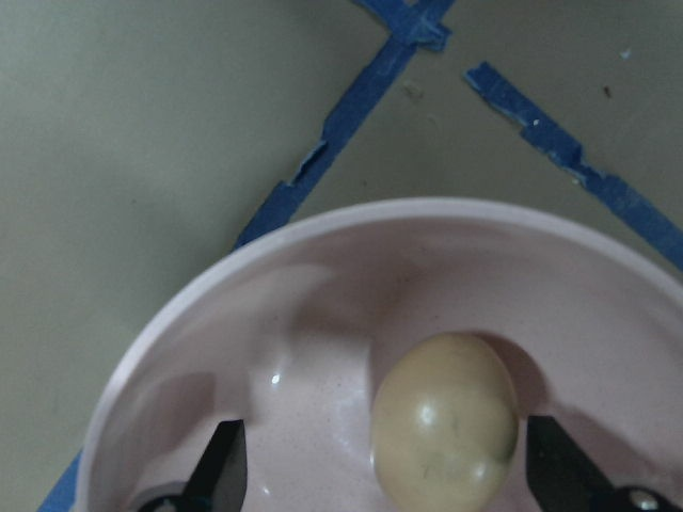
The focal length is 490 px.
Question: Can you tell me whether pixel (539, 424) or pixel (65, 426) is closer to the camera?
Answer: pixel (539, 424)

Question: Please report the distance between the lens and pixel (392, 474). Answer in inches.
Answer: 5.6 inches

Question: So how far away from us is pixel (121, 349) in this picture? Answer in inches.
Answer: 6.8 inches

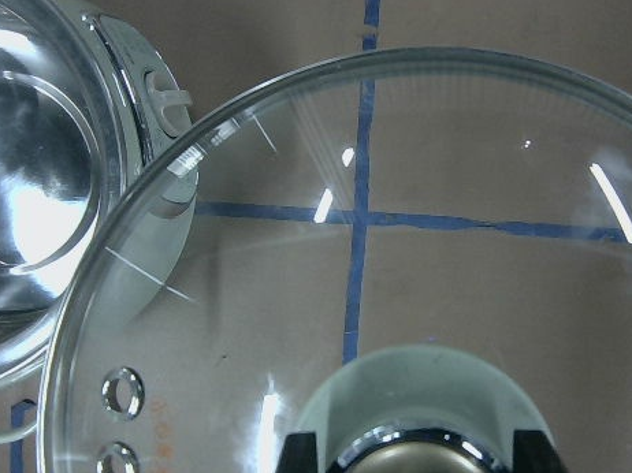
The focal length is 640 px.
Question: Please report the distance between the lens and pixel (193, 218). Answer in inches.
Answer: 18.4 inches

Question: So how far away from us is pixel (359, 200) in this picture? Answer in inches.
Answer: 17.8 inches

